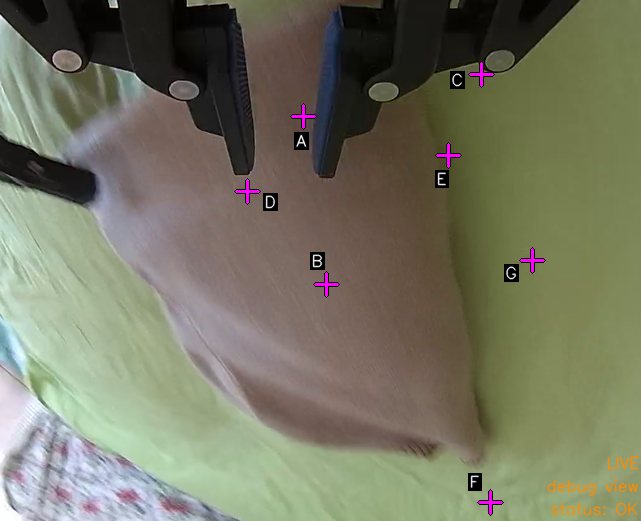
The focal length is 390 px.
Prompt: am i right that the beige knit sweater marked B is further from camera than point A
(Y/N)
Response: Y

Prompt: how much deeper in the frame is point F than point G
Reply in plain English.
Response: Depth difference is 150mm.

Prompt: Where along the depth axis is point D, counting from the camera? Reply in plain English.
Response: The camera is 176mm from point D.

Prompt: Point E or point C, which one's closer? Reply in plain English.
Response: That's point C.

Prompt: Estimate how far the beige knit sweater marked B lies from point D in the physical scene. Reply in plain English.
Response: They're about 57mm apart.

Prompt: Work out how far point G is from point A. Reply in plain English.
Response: About 141mm, straight-line.

